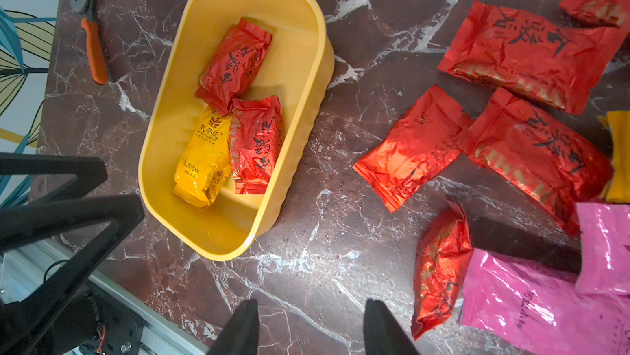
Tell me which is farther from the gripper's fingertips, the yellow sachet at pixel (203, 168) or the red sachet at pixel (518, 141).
yellow sachet
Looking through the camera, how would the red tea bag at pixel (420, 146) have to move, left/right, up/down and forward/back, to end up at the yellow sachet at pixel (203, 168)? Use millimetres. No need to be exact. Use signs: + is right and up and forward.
-206, -20, 64
